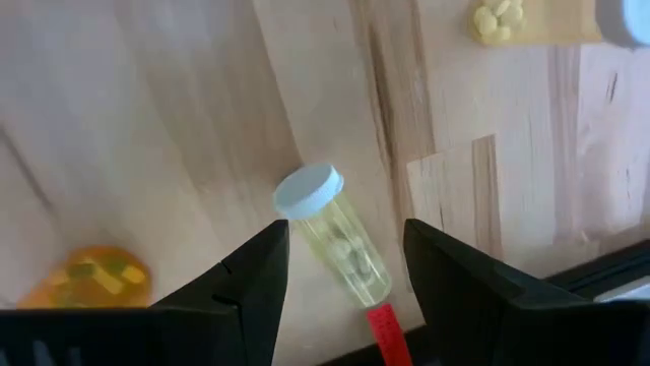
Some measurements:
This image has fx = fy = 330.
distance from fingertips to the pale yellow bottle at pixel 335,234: 33 mm.
